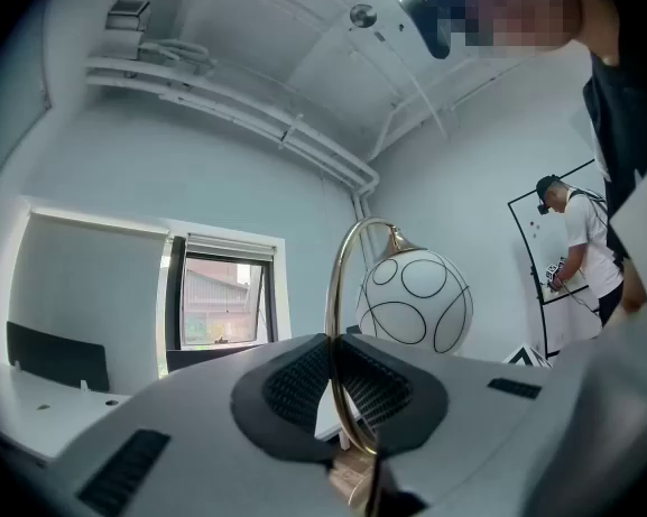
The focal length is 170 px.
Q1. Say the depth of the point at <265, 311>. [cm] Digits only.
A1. 134.5

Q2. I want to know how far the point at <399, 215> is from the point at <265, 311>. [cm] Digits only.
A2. 186.4

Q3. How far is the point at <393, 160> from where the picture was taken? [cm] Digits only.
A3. 210.1

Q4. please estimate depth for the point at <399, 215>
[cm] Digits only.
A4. 198.9

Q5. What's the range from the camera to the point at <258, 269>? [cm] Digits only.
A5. 145.5

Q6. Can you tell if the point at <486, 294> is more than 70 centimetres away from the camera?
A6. yep

